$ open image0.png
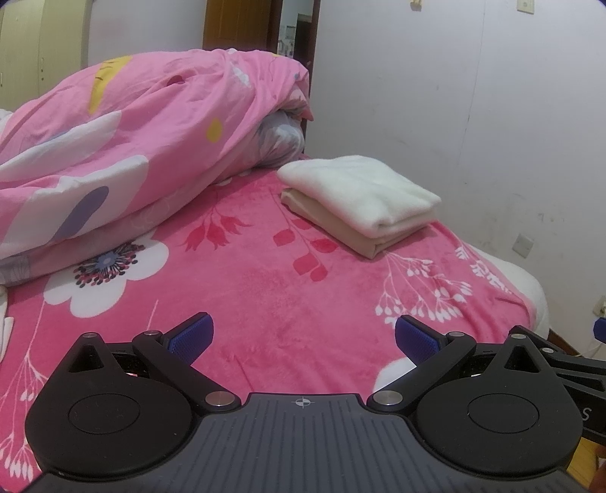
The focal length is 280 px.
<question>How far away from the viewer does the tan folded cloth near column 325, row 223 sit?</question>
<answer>527 mm</answer>
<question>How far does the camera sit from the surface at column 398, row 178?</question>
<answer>550 mm</answer>
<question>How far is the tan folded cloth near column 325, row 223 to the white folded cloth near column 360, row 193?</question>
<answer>99 mm</answer>
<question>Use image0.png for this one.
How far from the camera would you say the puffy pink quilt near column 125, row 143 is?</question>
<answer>394 mm</answer>
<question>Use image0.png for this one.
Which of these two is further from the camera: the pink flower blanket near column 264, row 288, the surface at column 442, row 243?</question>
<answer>The surface at column 442, row 243</answer>
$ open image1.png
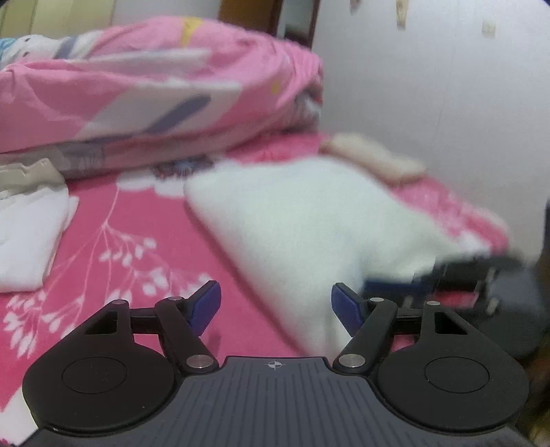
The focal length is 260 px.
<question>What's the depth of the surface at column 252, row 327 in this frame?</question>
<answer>167 mm</answer>
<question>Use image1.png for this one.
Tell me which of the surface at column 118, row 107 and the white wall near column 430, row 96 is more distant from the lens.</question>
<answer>The white wall near column 430, row 96</answer>
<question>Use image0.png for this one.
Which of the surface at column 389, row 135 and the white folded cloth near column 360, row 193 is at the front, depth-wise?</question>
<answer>The white folded cloth near column 360, row 193</answer>
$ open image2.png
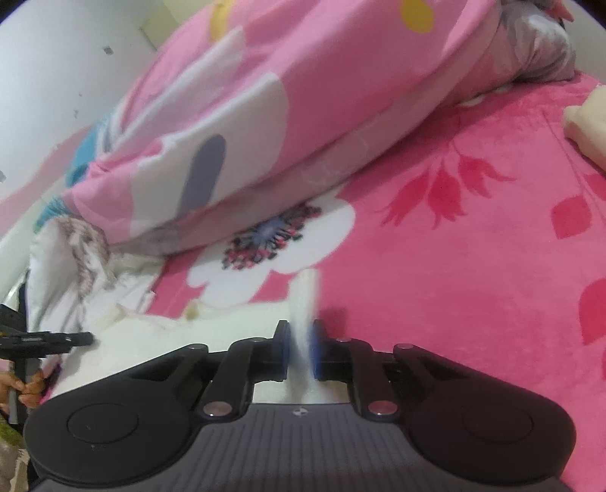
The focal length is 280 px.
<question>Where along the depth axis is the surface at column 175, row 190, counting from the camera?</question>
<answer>301 mm</answer>
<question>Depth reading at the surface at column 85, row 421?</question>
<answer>41 mm</answer>
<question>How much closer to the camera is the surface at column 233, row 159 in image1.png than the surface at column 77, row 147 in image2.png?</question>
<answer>585 mm</answer>
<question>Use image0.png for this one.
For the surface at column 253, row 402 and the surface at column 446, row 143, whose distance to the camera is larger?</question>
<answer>The surface at column 446, row 143</answer>
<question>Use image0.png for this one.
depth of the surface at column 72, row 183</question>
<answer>294 mm</answer>
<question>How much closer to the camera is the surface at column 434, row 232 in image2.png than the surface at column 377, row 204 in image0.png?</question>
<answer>231 mm</answer>
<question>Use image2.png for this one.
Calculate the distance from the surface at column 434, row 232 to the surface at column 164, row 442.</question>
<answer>226 mm</answer>
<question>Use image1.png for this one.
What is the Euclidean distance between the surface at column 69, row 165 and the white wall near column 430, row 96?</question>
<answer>1606 mm</answer>
